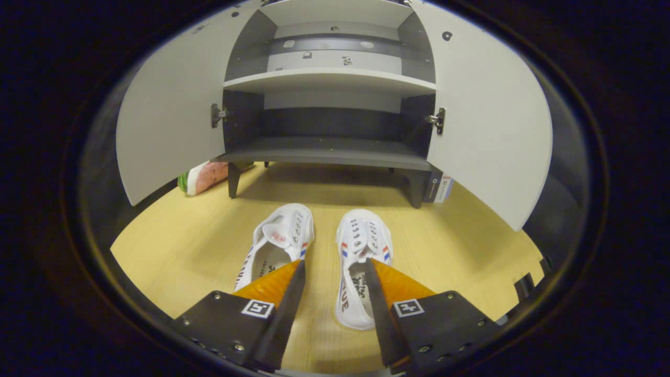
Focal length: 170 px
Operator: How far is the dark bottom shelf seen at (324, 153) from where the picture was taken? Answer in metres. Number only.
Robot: 0.330
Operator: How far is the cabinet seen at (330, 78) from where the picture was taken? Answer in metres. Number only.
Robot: 0.286
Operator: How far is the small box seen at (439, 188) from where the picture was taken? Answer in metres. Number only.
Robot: 0.386
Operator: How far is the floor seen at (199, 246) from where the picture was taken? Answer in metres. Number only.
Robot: 0.218
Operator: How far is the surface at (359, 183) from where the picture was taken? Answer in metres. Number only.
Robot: 0.490
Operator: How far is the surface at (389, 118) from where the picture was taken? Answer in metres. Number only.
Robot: 0.511
